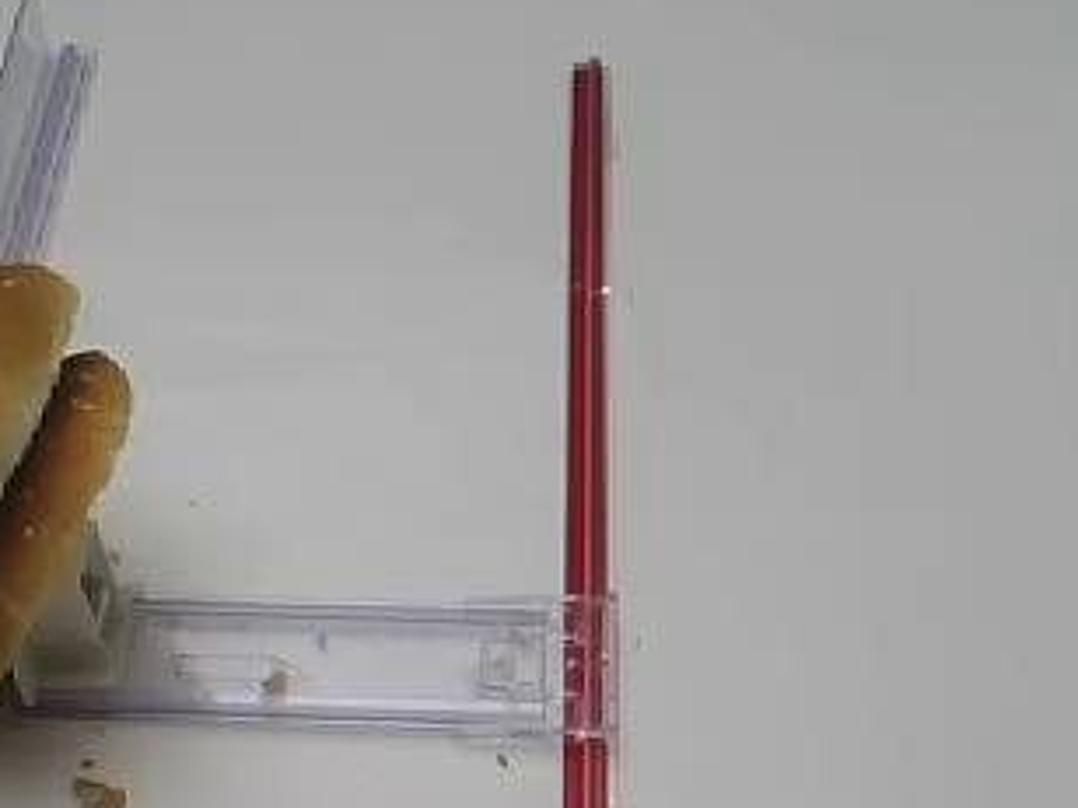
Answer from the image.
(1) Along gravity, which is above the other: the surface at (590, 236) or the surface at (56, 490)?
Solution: the surface at (56, 490)
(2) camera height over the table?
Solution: 13.0 inches
